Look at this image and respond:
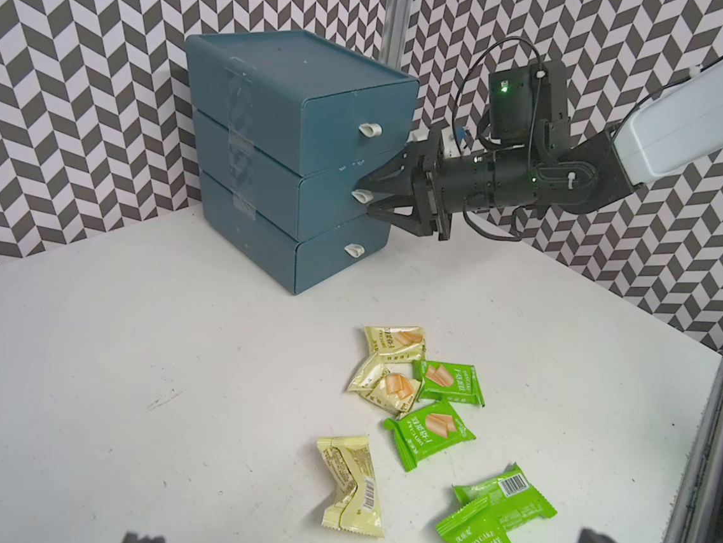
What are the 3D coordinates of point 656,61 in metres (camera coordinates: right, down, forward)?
(0.401, -0.267, 0.620)

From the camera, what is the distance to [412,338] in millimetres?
506

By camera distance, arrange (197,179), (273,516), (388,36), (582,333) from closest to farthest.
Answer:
(273,516) → (582,333) → (197,179) → (388,36)

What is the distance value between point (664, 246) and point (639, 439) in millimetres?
333

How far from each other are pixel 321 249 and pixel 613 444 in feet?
1.263

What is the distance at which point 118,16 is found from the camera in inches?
19.44

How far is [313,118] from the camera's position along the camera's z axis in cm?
43.7

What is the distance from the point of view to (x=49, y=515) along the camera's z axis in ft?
1.018

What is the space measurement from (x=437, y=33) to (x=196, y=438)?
30.16 inches

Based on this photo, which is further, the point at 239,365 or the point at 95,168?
the point at 95,168

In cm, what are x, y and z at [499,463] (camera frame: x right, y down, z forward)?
(13.5, 17.9, 42.0)

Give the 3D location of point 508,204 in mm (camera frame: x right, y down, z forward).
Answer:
(155, -64, 465)

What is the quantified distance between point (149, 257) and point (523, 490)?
1.656 feet

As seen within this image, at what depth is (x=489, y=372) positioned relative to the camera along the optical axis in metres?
0.510

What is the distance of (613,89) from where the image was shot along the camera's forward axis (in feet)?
2.170

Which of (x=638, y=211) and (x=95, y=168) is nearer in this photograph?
(x=95, y=168)

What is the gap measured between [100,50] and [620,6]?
2.222 feet

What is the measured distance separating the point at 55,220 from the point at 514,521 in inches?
23.73

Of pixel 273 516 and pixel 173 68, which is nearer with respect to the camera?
pixel 273 516

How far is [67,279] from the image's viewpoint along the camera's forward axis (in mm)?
502

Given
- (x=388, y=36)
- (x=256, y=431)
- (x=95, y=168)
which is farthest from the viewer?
(x=388, y=36)

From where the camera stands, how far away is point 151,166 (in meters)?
0.596

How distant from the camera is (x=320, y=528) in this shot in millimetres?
342
